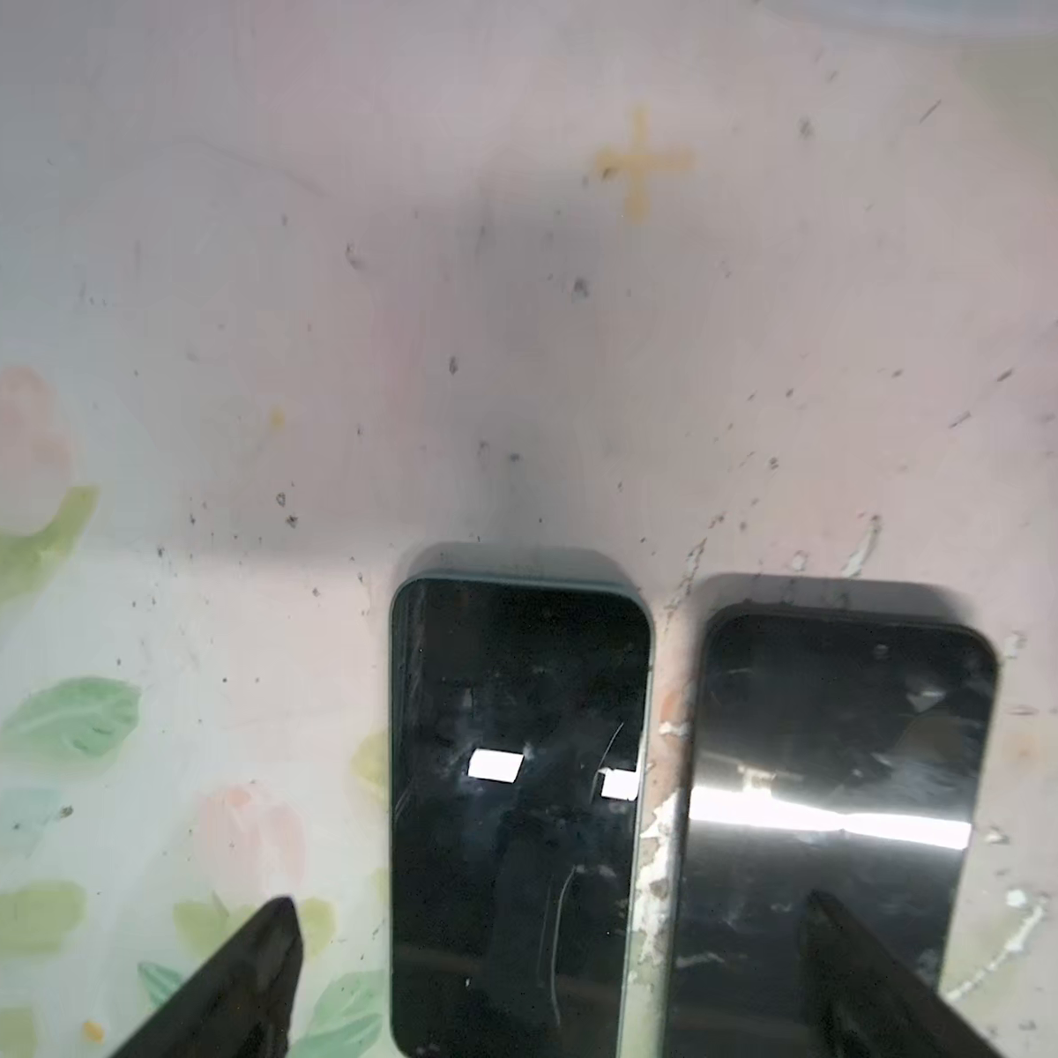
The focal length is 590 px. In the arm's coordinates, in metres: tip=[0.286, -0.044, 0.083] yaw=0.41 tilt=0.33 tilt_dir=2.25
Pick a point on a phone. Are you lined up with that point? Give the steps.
Phone: at (517, 663)
Spot straight below the gripper: (561, 737)
Error right in the picture ≈ -0.013 m
Error up in the picture ≈ 0.019 m
Picture right, in the arm's axes = (cos(yaw), sin(yaw)) = (cos(0.41), sin(0.41)) = (0.917, 0.399)
Picture up, in the arm's axes = (-sin(yaw), cos(yaw)) = (-0.399, 0.917)
Move = error right × picture right + error up × picture up = -0.013 × (0.917, 0.399) + 0.019 × (-0.399, 0.917) = (-0.020, 0.012) m
Target = tip + move = (0.286, -0.044) + (-0.020, 0.012) = (0.266, -0.032) m
Length of the move = √((-0.020)² + 0.012²) = 0.023 m
Lined up (within 0.02 m)? 0.023 ≥ 0.02, so no
